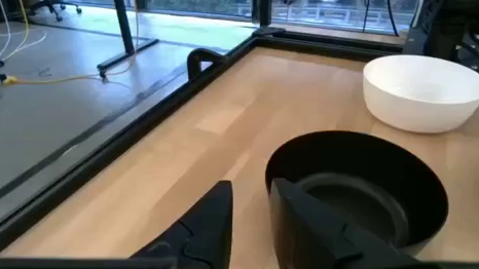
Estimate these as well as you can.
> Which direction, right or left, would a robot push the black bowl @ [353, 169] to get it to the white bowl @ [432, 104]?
right
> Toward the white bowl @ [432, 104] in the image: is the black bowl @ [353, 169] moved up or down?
up
